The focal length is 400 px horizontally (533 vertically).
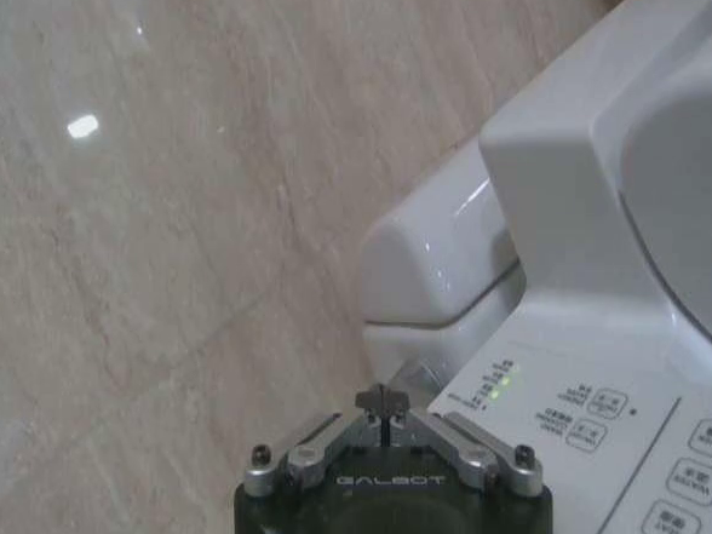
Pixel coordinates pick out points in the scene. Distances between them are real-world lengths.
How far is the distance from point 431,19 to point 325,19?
138mm

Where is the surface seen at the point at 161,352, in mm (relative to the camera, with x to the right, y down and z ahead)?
(-173, 58, 346)

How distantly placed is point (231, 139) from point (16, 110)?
167 millimetres

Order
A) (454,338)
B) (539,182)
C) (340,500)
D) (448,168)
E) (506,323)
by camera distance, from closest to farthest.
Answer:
(340,500) < (539,182) < (506,323) < (454,338) < (448,168)

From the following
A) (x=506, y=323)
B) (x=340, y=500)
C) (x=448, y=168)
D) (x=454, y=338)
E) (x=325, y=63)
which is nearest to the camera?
(x=340, y=500)

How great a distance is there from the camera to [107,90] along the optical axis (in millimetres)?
347

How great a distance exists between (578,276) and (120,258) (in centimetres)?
35.1

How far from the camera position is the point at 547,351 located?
184mm

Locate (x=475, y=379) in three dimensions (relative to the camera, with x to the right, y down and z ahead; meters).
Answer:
(0.061, 0.044, 0.197)

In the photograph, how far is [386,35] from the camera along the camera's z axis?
451 millimetres

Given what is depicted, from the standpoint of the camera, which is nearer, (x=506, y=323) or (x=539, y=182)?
(x=539, y=182)

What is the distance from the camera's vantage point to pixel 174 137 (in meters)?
0.36

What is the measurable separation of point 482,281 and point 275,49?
284 mm

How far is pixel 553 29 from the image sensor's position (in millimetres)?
560

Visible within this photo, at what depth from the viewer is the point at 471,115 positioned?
0.49m

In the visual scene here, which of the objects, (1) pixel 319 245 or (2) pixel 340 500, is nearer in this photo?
(2) pixel 340 500

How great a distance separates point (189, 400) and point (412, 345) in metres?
0.21

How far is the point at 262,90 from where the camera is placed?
397 mm

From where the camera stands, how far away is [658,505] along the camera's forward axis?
111mm

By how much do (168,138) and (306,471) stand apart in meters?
0.32

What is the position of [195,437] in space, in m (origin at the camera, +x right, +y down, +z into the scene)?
(-0.145, 0.116, 0.349)

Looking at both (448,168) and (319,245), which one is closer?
(448,168)

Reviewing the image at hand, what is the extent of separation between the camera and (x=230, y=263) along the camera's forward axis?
37.3cm
